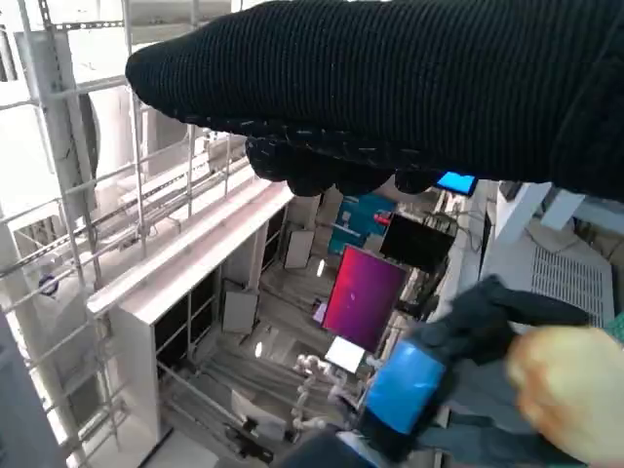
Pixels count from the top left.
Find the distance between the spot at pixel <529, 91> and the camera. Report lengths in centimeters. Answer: 8.8 cm.
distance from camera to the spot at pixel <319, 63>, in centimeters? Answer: 10.0 cm.
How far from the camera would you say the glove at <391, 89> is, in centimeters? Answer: 9.6 cm.
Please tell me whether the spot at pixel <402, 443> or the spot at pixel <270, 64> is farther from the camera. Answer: The spot at pixel <402, 443>.
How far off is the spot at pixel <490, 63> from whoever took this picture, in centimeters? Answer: 8.9 cm.
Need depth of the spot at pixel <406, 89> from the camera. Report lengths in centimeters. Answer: 9.5 cm.
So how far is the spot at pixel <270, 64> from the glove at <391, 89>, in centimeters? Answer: 3.2 cm.
